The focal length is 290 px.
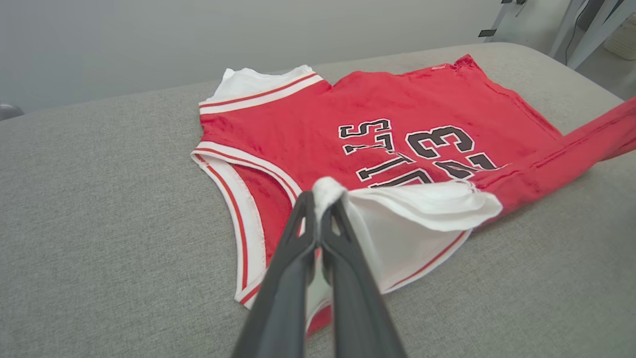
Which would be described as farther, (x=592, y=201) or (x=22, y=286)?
(x=592, y=201)

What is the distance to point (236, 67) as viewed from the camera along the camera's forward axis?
2.008 ft

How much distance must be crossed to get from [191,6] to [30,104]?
36.5cm

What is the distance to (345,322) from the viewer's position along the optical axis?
6.2 centimetres

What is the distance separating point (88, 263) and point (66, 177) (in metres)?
0.102

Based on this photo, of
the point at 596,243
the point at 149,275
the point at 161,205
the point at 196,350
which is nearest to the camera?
the point at 196,350

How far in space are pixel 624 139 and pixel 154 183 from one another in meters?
0.452

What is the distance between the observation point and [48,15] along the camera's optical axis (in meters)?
0.423

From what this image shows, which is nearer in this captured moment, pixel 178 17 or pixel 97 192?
pixel 97 192

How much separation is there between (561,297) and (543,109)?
0.297 metres

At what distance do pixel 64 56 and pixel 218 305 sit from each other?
1.830 ft

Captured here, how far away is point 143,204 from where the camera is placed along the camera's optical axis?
0.243 meters

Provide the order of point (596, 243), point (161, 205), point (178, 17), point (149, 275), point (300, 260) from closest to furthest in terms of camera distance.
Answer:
point (300, 260), point (149, 275), point (161, 205), point (596, 243), point (178, 17)

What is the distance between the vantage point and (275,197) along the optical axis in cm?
25.6

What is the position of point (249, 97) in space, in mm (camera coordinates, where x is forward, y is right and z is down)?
(332, -80, -96)

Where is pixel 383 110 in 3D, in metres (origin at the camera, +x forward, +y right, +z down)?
(0.362, 0.082, -0.087)

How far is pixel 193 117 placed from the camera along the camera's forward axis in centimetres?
32.5

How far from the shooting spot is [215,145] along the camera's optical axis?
0.279 m

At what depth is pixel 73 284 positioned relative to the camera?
0.645 feet

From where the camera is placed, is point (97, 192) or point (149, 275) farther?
point (97, 192)

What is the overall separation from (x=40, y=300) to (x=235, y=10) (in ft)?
1.754

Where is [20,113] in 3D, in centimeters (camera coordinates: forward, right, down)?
(50.6, -57.2, -12.7)

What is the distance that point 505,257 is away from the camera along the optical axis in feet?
0.840
